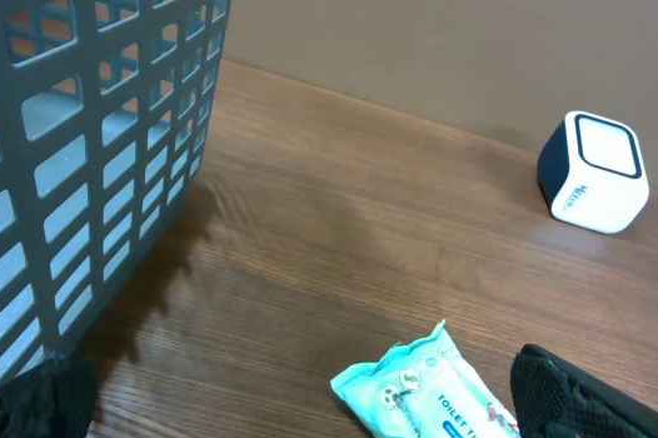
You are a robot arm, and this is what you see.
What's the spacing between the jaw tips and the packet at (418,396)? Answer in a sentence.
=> The distance from the fingertips to the packet at (418,396) is 15.3 centimeters.
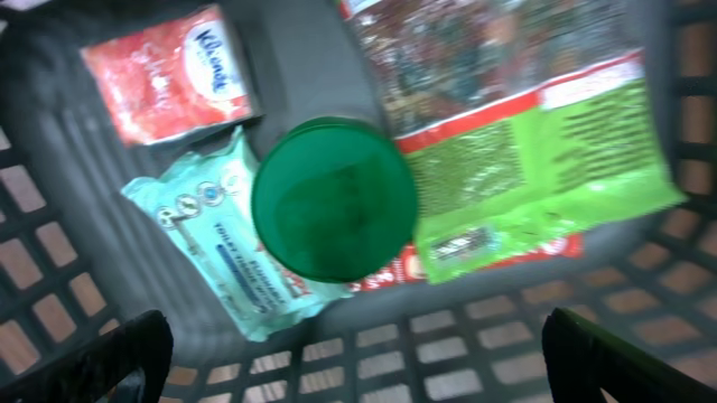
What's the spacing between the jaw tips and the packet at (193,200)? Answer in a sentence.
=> The distance from the fingertips to the packet at (193,200) is 13.5 centimeters.
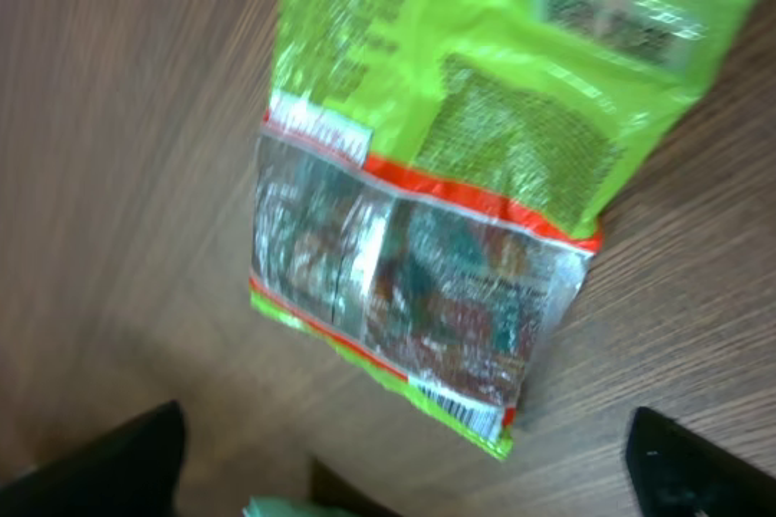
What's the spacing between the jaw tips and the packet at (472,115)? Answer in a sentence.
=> The distance from the fingertips to the packet at (472,115) is 9.4 centimeters.
